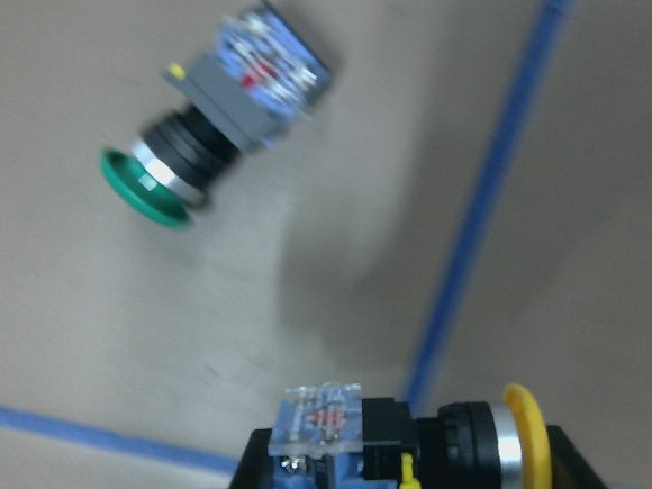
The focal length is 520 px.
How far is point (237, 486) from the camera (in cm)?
11.4
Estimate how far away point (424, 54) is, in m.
0.192
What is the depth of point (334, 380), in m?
0.222
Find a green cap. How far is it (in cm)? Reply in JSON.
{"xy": [124, 171], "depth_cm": 17.6}
